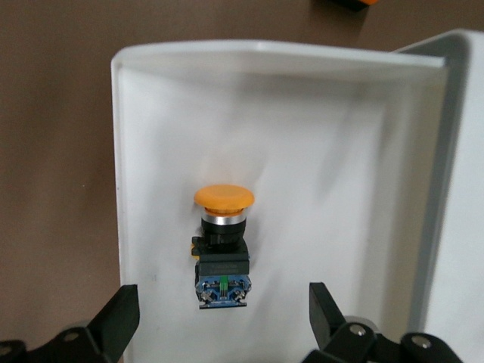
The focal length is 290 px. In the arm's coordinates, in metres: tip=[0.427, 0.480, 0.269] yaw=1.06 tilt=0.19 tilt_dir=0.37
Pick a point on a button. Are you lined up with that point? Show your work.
Button: at (223, 242)
Spot straight below the gripper: (221, 269)
Gap right in the picture ≈ 0.002 m
Gap up in the picture ≈ 0.016 m
Picture right, in the arm's axes = (cos(yaw), sin(yaw)) = (cos(1.06), sin(1.06)) = (0.489, 0.872)
Picture up, in the arm's axes = (-sin(yaw), cos(yaw)) = (-0.872, 0.489)
Move = gap right * picture right + gap up * picture up = 0.002 * (0.489, 0.872) + 0.016 * (-0.872, 0.489) = (-0.013, 0.010) m
New position = tip + move = (0.427, 0.480) + (-0.013, 0.010) = (0.414, 0.490) m
Distance to move = sqrt((-0.013)^2 + 0.010^2) = 0.016 m
Lined up (within 0.02 m)? 0.016 < 0.02, so yes
